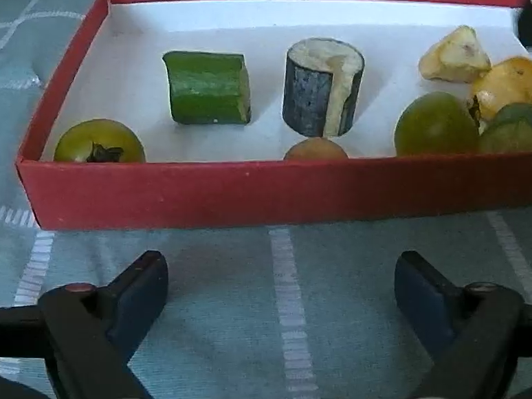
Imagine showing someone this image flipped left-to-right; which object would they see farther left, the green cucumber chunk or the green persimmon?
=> the green cucumber chunk
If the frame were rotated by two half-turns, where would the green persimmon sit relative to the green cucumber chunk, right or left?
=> left
